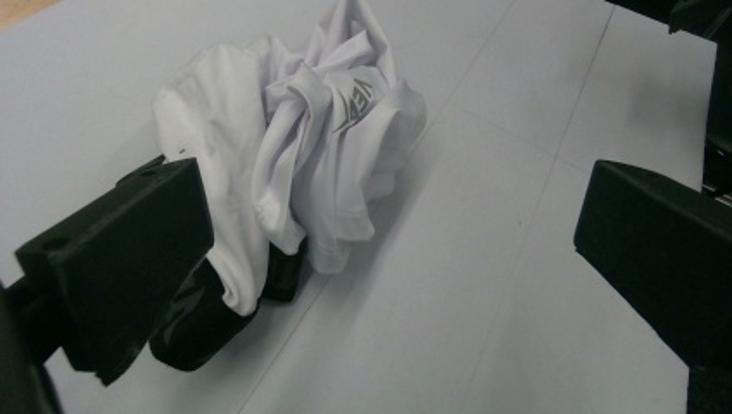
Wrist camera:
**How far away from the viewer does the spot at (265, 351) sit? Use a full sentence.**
From the viewpoint of this photo, the spot at (265, 351) is 189 mm away.

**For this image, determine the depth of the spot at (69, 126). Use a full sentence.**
In camera coordinates, the spot at (69, 126) has a depth of 239 mm.

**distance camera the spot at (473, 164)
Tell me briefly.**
The spot at (473, 164) sits 268 mm from the camera.

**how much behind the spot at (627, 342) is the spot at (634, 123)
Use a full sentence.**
From the camera, the spot at (634, 123) is more distant than the spot at (627, 342) by 96 mm.

